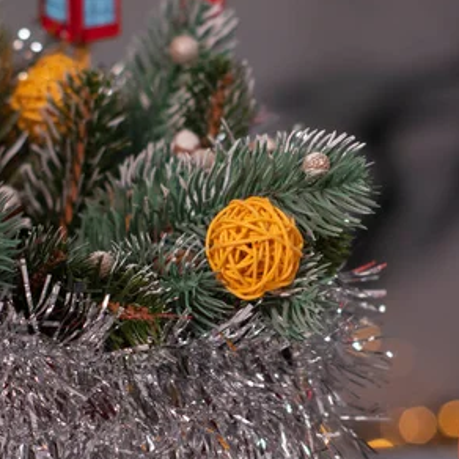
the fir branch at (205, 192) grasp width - 2.2 inches
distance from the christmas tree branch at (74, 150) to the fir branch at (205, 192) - 3.1 inches
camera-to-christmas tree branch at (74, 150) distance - 22.0 inches
